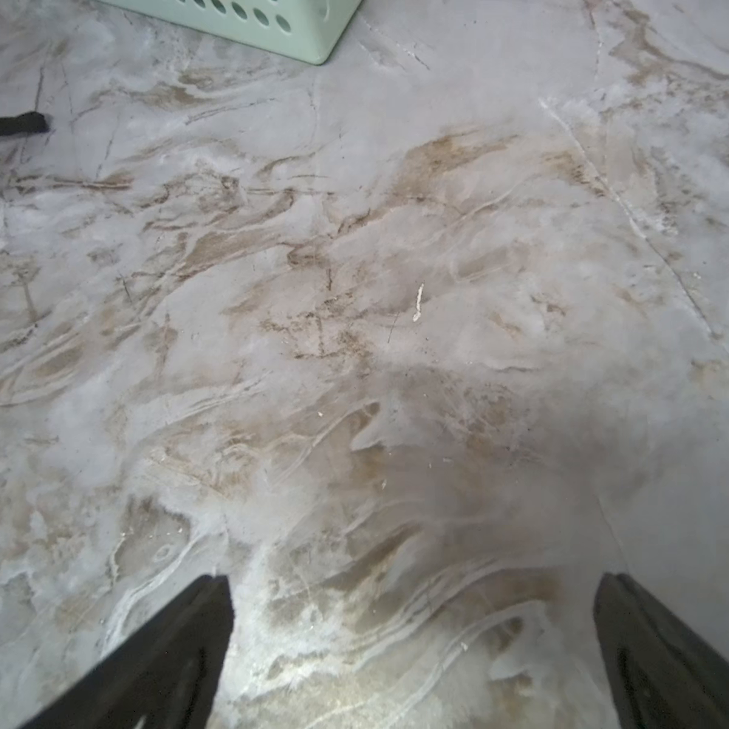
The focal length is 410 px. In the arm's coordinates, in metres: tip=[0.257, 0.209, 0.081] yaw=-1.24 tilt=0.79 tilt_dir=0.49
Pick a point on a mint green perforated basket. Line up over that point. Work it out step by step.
Mint green perforated basket: at (297, 28)
Spot straight below the gripper: (445, 559)
Offset right in the picture ≈ -0.070 m
Offset up in the picture ≈ 0.237 m
Picture right, in the arm's axes = (cos(yaw), sin(yaw)) = (cos(-1.24), sin(-1.24)) = (0.325, -0.946)
Picture up, in the arm's axes = (-sin(yaw), cos(yaw)) = (0.946, 0.325)
Move = offset right × picture right + offset up × picture up = -0.070 × (0.325, -0.946) + 0.237 × (0.946, 0.325) = (0.201, 0.143) m
New position = tip + move = (0.257, 0.209) + (0.201, 0.143) = (0.458, 0.352) m
Distance to move = √(0.201² + 0.143²) = 0.247 m
Lined up already (within 0.02 m)? 0.247 ≥ 0.02, so no
